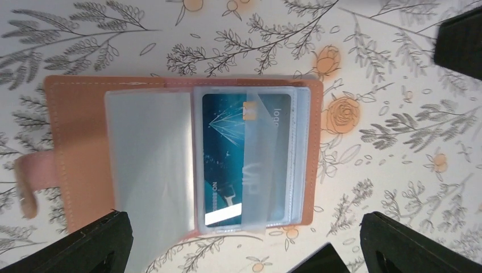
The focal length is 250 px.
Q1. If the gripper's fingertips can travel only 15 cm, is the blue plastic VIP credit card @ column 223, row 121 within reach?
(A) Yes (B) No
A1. (A) Yes

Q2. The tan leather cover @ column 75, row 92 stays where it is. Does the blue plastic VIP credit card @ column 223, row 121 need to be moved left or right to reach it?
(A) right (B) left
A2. (B) left

